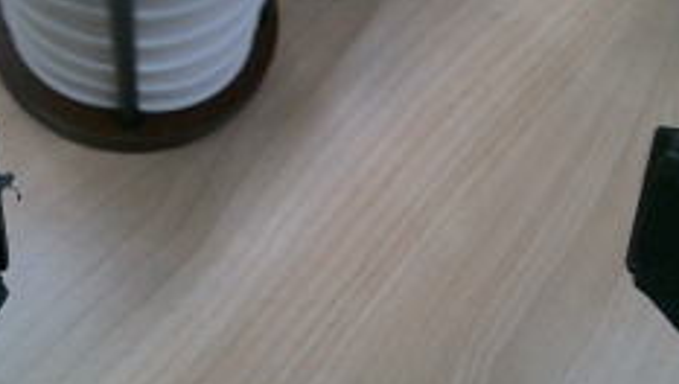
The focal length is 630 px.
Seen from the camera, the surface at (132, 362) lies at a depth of 7.5 in.
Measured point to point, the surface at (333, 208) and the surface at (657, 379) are 4.9 in apart.
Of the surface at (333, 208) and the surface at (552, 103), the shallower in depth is the surface at (333, 208).
